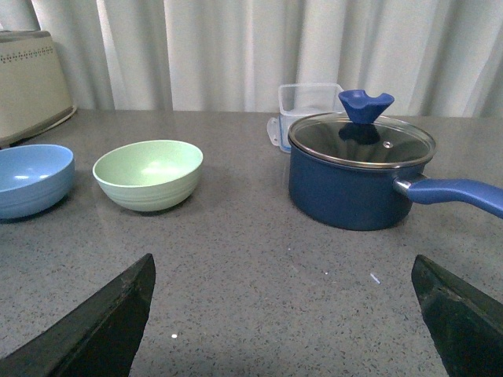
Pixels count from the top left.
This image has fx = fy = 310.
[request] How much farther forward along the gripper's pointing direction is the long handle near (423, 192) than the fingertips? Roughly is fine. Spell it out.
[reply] One hundred eighty-two millimetres.
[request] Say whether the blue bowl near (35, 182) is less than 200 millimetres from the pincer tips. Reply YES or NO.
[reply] NO.
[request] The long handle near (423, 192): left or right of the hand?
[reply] Right.
